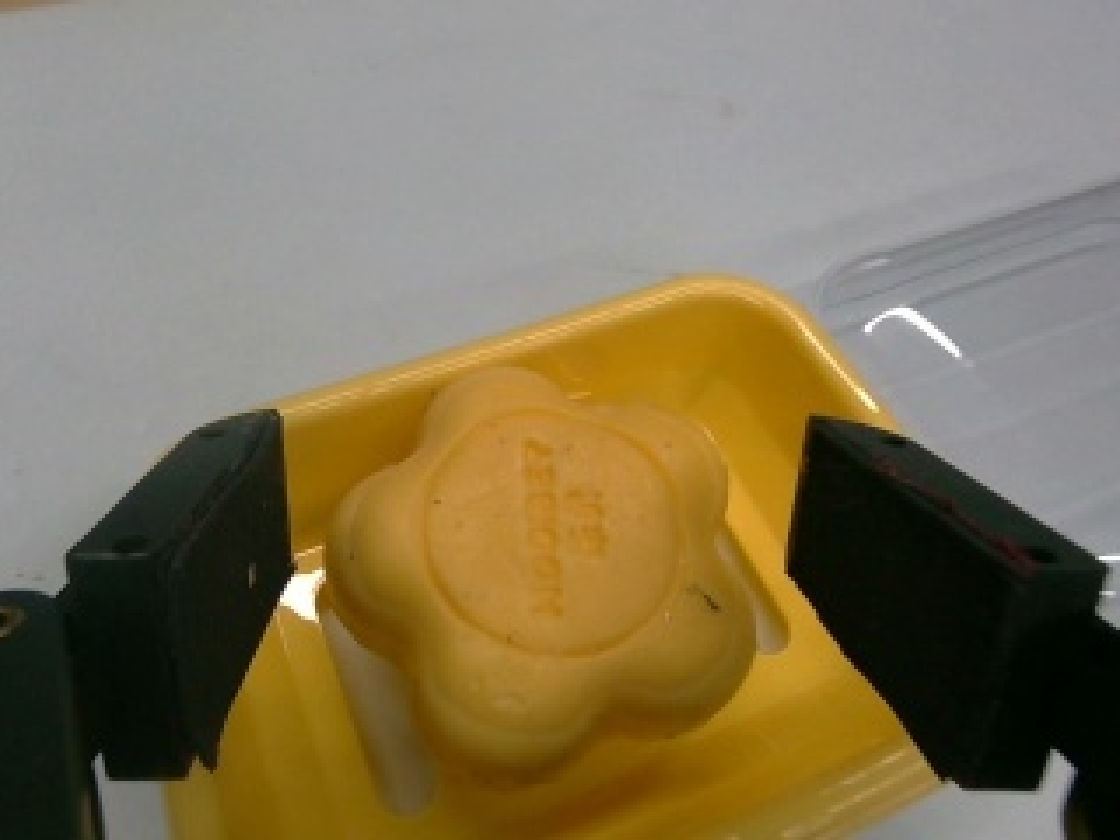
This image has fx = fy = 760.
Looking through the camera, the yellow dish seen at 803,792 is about 10.0cm away.
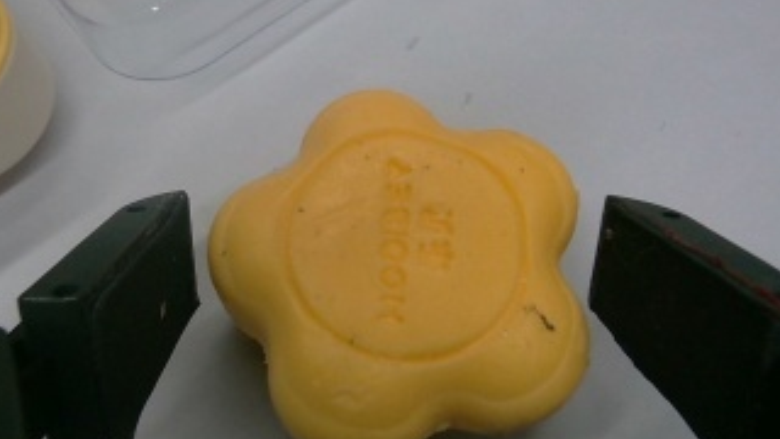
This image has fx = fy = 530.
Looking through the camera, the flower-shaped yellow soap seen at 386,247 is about 8.0cm away.
